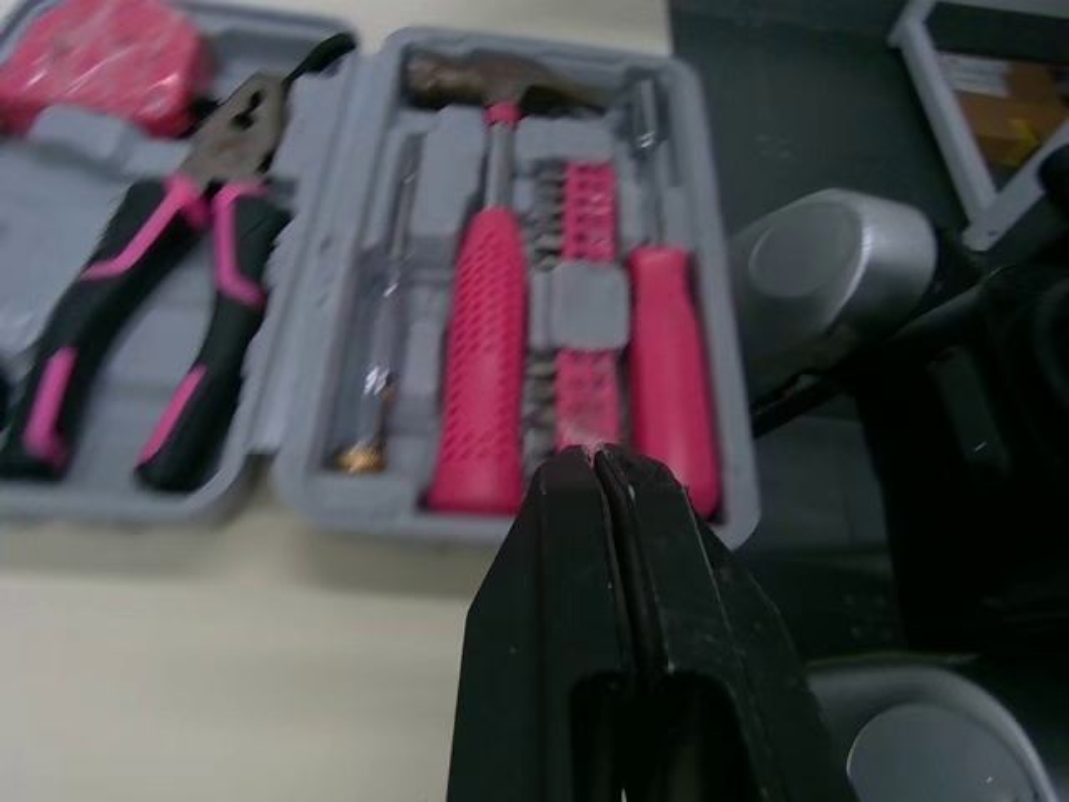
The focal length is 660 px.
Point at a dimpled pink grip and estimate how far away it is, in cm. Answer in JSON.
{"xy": [476, 472], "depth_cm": 16.0}
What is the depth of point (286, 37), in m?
0.24
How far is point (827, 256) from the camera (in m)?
0.33
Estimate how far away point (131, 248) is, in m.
0.18
